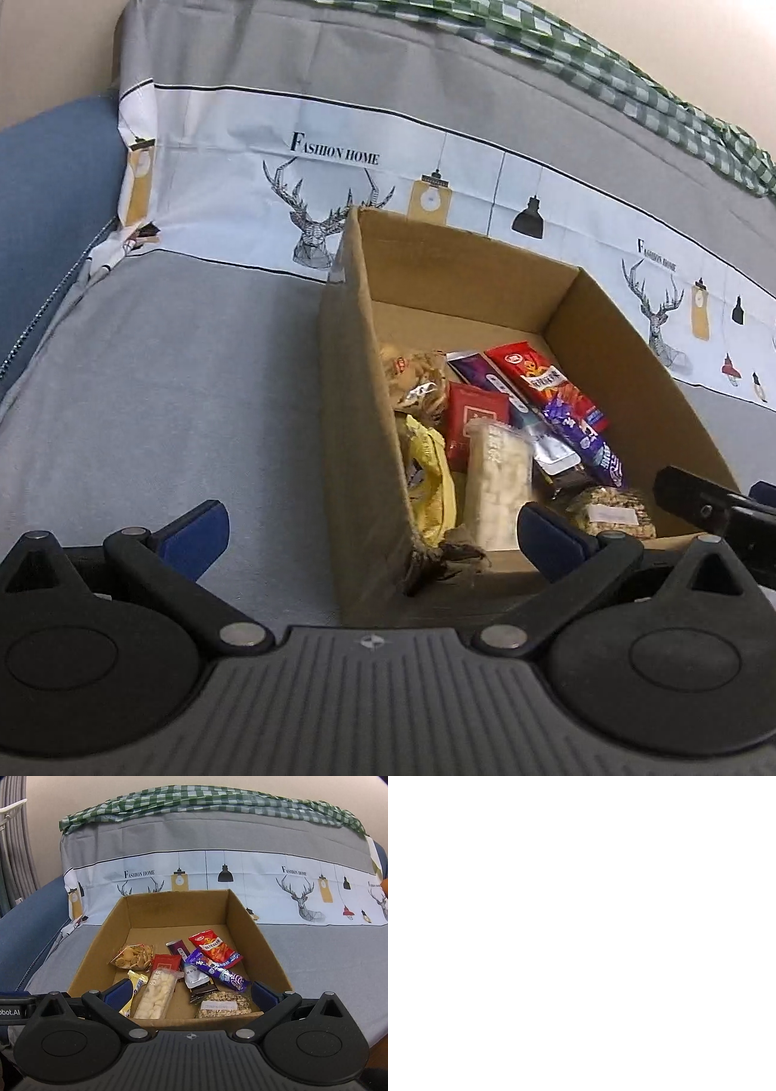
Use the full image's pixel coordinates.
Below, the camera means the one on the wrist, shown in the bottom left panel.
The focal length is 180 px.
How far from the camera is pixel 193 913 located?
477 millimetres

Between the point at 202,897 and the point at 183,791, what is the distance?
58.0cm

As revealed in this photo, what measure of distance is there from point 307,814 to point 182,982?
2.875ft

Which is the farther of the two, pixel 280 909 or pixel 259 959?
pixel 280 909

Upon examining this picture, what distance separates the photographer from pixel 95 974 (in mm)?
274

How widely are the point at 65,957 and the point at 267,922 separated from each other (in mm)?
638

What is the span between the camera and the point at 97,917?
0.613 m

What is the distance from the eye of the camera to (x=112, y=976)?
34.1cm

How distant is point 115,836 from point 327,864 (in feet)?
3.031

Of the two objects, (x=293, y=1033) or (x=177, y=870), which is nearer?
(x=293, y=1033)

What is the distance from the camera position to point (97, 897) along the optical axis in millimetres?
652

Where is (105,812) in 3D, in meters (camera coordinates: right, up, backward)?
(-0.333, 0.486, -0.516)

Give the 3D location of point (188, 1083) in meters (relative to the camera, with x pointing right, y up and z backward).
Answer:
(-0.001, -0.037, -0.035)

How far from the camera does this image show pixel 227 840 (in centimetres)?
60.3

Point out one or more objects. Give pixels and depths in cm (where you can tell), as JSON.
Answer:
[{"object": "cream wall", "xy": [194, 782], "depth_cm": 61.4}, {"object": "blue sofa", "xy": [22, 930]}, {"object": "grey printed cover", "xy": [218, 836], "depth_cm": 59.8}, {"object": "green checked cloth", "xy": [194, 800], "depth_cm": 54.1}]

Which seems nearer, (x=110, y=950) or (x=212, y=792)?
(x=110, y=950)

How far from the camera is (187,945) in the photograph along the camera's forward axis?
431mm

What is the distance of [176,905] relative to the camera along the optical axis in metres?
0.461
